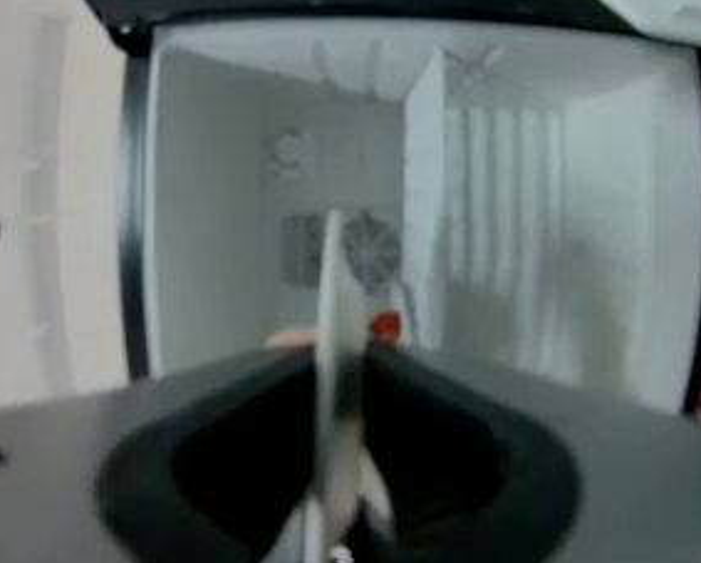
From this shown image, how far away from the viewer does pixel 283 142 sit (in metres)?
0.402

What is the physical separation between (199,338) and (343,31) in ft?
0.860

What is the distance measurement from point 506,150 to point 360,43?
0.880 ft

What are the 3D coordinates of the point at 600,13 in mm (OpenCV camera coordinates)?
(149, -142, 152)

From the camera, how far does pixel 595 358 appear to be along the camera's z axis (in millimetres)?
379

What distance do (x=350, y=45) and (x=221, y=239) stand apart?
207mm

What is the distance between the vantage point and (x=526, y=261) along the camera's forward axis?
0.441 m

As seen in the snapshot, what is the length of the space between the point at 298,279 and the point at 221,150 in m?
0.188

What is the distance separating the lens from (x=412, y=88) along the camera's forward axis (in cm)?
31.0

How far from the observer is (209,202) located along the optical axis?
0.299 meters

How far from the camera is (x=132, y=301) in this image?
238 millimetres

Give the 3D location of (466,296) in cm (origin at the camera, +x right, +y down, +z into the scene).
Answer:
(14.1, 2.1, 45.4)

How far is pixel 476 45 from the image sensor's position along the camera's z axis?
0.695 feet

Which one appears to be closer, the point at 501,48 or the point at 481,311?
the point at 501,48

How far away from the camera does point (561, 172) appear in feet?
1.328

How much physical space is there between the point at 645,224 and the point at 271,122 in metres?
0.401

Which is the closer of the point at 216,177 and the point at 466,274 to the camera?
the point at 216,177

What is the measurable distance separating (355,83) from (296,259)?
0.720ft

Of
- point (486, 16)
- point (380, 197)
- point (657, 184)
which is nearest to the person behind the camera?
point (486, 16)

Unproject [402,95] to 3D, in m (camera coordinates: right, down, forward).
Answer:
(0.054, -0.183, 0.338)

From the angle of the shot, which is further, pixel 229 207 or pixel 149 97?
pixel 229 207

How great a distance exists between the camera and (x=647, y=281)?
298 mm

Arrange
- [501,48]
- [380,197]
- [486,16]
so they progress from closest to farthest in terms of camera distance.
[486,16], [501,48], [380,197]
